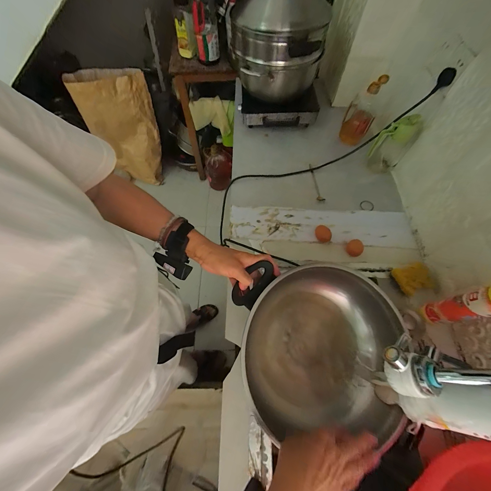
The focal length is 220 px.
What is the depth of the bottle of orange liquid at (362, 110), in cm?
79.3
